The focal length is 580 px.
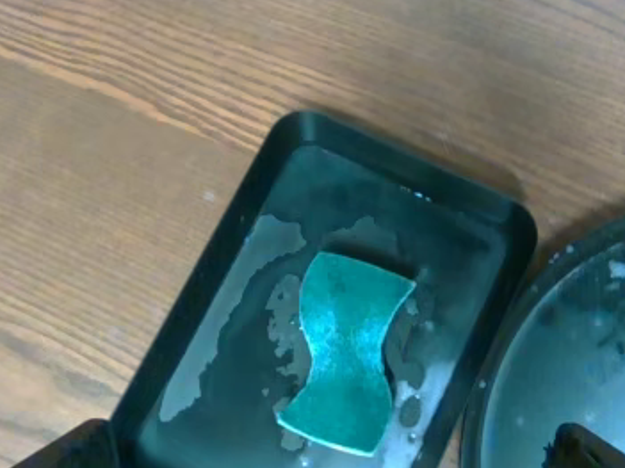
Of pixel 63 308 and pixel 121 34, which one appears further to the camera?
pixel 121 34

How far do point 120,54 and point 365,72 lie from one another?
193 millimetres

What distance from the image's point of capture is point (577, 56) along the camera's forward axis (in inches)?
16.84

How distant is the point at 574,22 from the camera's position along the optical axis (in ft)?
1.427

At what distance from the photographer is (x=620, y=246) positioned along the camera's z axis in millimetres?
384

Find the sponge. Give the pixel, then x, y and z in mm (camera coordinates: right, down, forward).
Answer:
[346,355], at (21, 75, 356)

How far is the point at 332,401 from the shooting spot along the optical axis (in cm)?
35.0

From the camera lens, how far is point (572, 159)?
1.339 ft

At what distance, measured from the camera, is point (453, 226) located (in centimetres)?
40.2

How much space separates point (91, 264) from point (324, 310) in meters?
0.177

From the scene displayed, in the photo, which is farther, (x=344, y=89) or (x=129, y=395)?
(x=344, y=89)

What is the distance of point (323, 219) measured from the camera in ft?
1.346

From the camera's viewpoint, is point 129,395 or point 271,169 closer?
point 129,395

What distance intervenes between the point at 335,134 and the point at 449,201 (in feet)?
0.307

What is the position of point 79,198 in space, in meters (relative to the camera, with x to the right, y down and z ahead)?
(-0.171, -0.026, 0.432)

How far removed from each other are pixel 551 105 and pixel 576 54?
1.87 inches

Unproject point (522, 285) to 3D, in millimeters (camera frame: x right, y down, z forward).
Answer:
(142, 35, 385)

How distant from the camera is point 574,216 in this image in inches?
15.66
